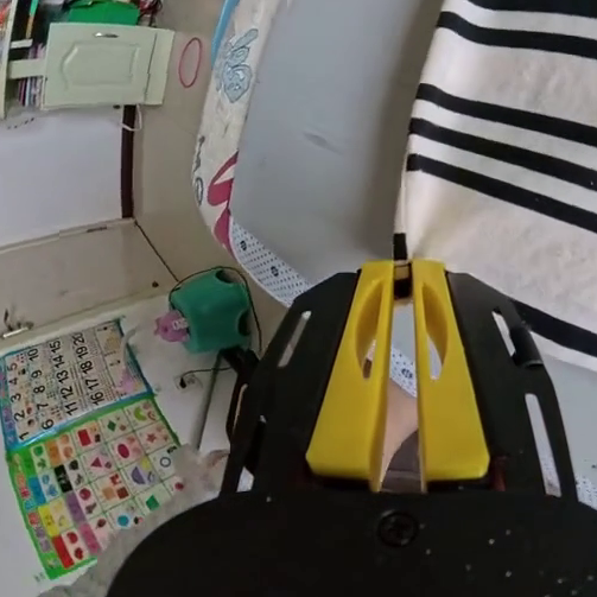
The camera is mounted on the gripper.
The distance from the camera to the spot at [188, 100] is 54.7 inches.
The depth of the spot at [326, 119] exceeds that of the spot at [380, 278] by 2.9 inches.
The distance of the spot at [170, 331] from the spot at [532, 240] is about 51.2 inches.
